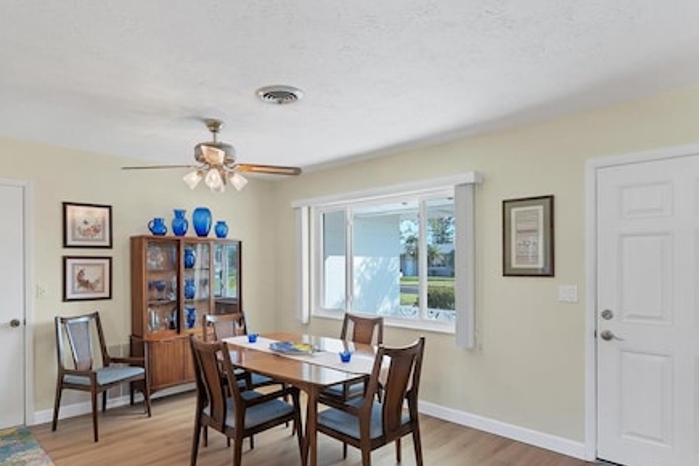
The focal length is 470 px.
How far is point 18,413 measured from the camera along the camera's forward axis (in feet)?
11.9

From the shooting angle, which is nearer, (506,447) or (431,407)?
(506,447)

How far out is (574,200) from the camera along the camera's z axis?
338cm

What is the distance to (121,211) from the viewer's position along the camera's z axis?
436 centimetres

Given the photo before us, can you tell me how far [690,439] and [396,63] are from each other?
9.19ft

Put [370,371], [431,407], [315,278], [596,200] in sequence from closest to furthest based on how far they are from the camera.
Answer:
[370,371]
[596,200]
[431,407]
[315,278]

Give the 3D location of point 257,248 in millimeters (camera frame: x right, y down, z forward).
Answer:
(-1108, 194, 5563)

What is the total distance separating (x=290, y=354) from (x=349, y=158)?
2173 mm

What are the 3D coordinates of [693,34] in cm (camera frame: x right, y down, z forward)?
(156, -89, 229)

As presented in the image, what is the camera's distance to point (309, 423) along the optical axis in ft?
8.60

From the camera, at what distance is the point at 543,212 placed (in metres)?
3.51

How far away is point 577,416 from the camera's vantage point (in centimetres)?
329

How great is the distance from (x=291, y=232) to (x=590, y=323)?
3.25 meters

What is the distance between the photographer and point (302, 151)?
14.2 ft

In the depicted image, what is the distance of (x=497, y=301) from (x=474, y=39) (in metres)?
2.14

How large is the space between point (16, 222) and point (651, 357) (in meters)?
4.76

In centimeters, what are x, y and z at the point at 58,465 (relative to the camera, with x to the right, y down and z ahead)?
(-197, 157, 297)

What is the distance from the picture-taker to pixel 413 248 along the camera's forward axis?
4.49 metres

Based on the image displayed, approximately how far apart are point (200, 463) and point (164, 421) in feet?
3.07

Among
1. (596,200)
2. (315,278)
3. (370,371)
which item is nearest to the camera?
(370,371)

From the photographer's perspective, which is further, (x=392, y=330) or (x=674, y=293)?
(x=392, y=330)

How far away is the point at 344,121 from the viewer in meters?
3.45
